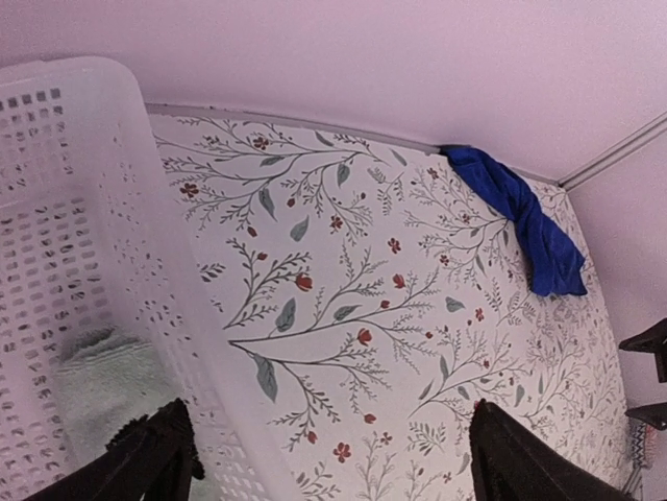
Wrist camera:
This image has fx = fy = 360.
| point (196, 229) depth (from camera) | 28cm |
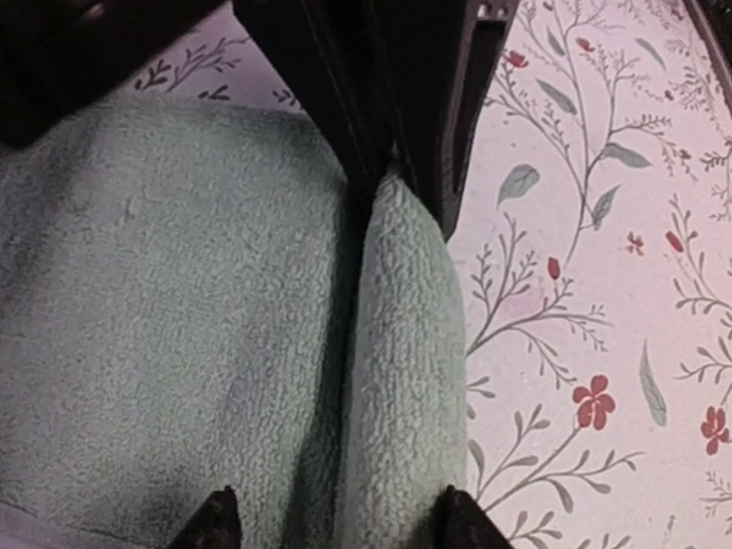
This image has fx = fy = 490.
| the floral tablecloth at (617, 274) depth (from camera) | 17cm |
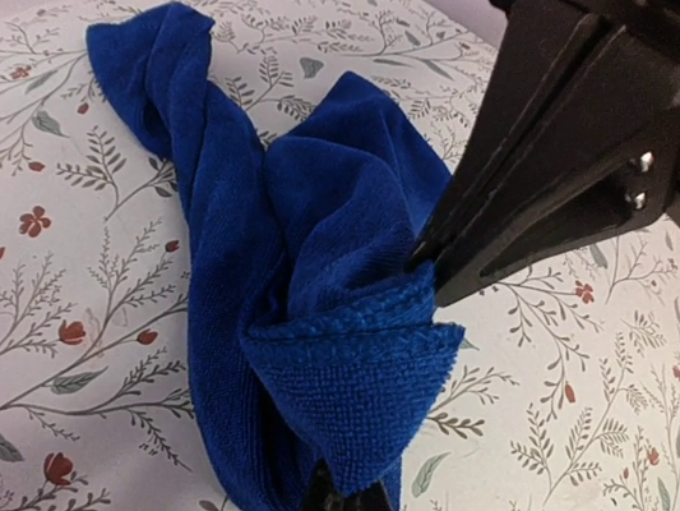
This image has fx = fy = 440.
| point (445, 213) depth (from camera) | 10cm |
